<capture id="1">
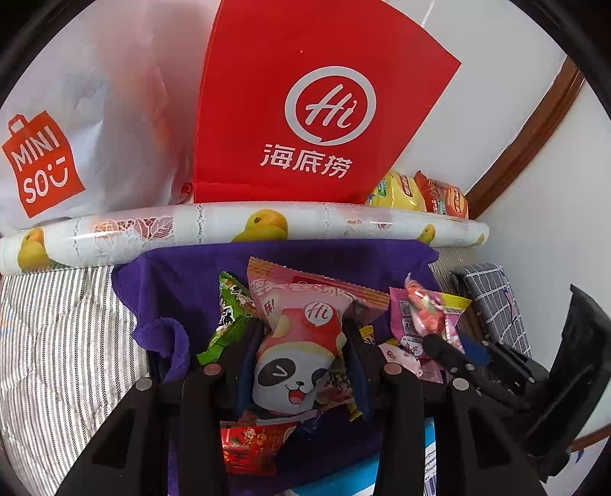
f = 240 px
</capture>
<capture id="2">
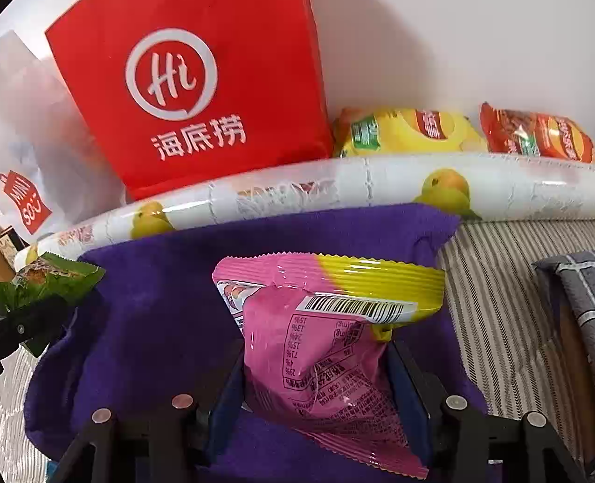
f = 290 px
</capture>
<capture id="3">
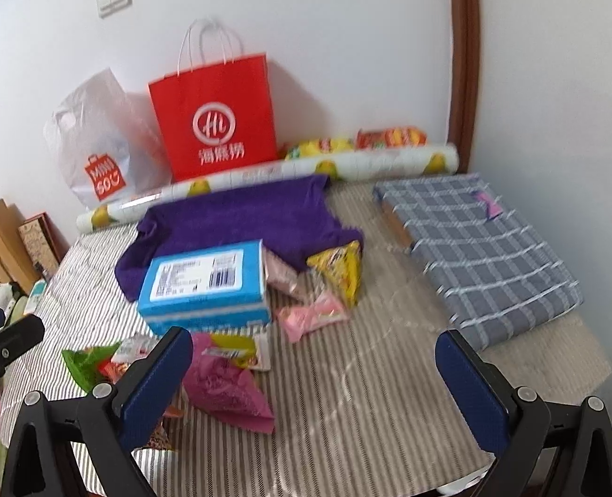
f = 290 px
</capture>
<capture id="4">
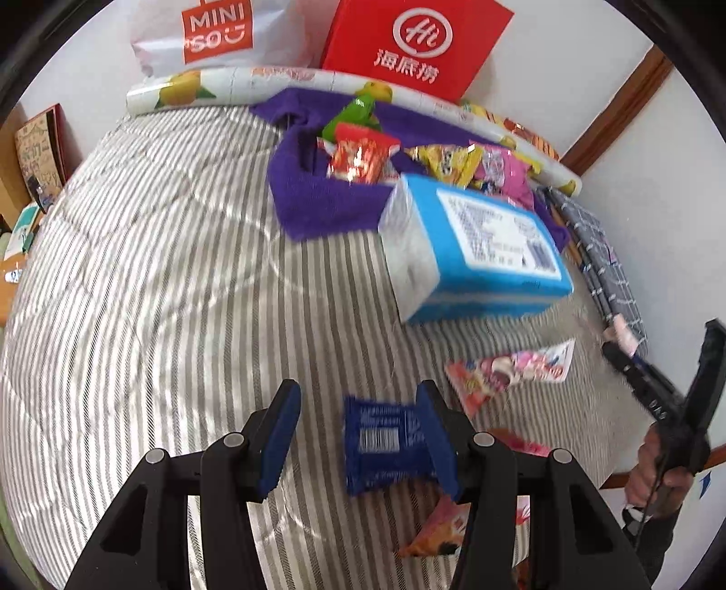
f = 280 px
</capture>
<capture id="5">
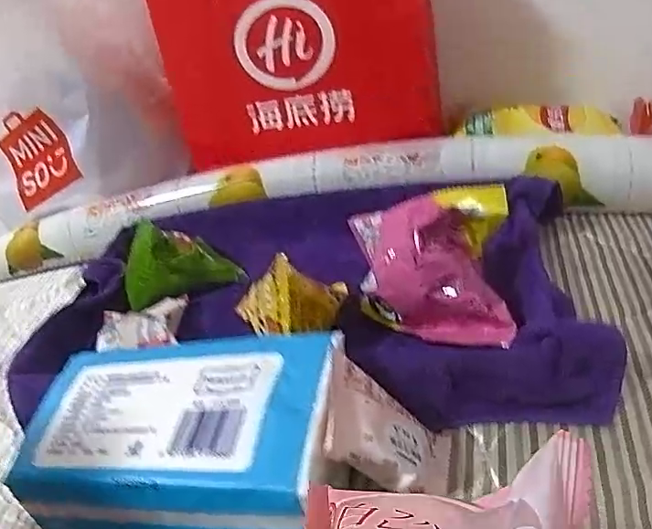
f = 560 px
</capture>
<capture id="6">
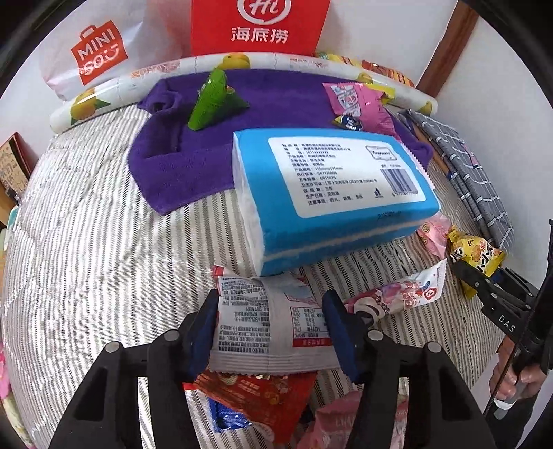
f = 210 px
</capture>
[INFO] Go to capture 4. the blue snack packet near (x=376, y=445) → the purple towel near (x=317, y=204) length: 15.3 cm
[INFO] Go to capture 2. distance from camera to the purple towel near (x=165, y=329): 20.6 cm
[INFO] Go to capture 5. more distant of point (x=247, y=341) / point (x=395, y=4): point (x=395, y=4)
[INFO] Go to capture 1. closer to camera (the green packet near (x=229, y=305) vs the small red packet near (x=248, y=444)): the small red packet
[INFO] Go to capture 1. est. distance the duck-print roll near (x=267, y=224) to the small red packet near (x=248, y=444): 17.5 cm
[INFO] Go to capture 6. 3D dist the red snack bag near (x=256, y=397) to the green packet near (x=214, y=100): 24.7 cm
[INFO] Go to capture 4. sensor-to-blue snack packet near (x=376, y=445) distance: 13.1 cm
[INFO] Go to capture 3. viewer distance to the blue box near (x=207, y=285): 30.3 cm
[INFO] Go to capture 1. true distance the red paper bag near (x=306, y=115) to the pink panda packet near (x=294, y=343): 18.1 cm
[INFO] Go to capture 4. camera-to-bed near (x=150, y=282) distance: 14.2 cm
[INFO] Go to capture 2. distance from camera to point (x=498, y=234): 21.2 cm
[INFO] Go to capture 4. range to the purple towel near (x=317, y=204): 17.7 cm
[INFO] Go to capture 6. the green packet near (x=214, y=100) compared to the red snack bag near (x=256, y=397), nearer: the red snack bag
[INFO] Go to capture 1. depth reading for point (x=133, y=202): 17.3 cm
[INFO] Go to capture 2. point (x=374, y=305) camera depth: 8.8 cm
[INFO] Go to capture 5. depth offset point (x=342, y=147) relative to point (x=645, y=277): 14.5 cm
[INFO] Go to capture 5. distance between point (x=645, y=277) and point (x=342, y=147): 26.9 cm
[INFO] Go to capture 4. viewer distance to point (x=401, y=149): 28.8 cm
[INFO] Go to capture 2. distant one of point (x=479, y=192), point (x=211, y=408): point (x=479, y=192)
